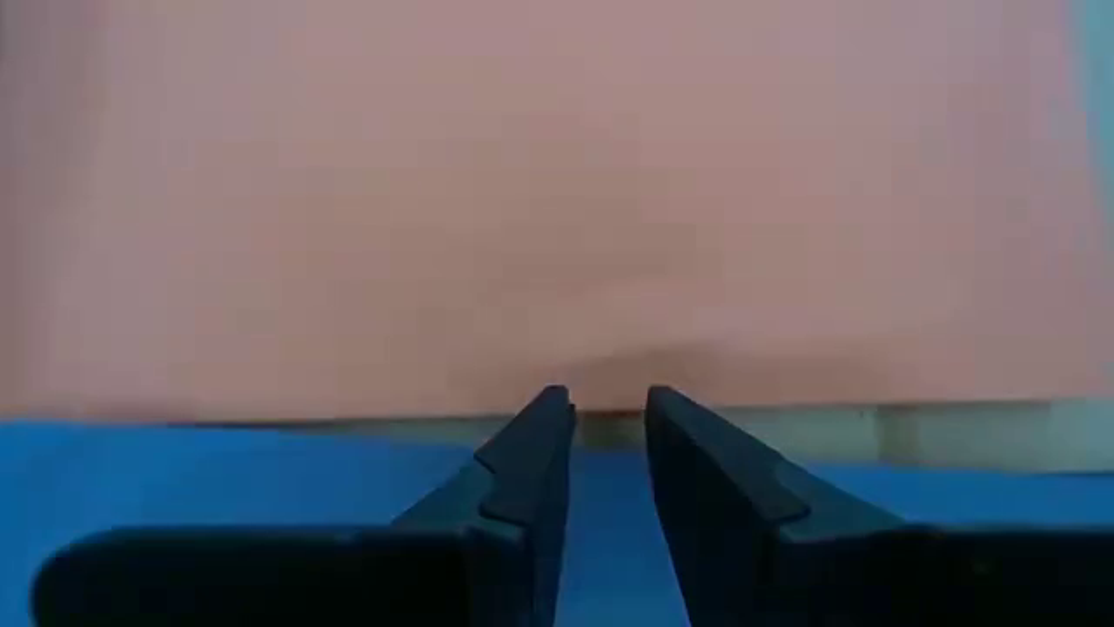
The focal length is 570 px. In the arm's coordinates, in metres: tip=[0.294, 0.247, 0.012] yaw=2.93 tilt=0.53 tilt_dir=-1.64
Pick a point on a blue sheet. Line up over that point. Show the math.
Blue sheet: pixel (94, 478)
Where the gripper would land: (613, 417)
Error right in the image ≈ -0.108 m
Error up in the image ≈ -0.012 m
Image right, in the arm's axes = (cos(yaw), sin(yaw)) = (cos(2.93), sin(2.93)) = (-0.978, 0.210)
Image up, in the arm's axes = (-sin(yaw), cos(yaw)) = (-0.210, -0.978)
Move = error right × image right + error up × image up = -0.108 × (-0.978, 0.210) + (-0.012) × (-0.210, -0.978) = (0.108, -0.011) m
New position = tip + move = (0.294, 0.247) + (0.108, -0.011) = (0.402, 0.236) m
Length of the move = √(0.108² + (-0.011)²) = 0.109 m
Lined up before the move (within 0.02 m)? 0.109 ≥ 0.02, so no
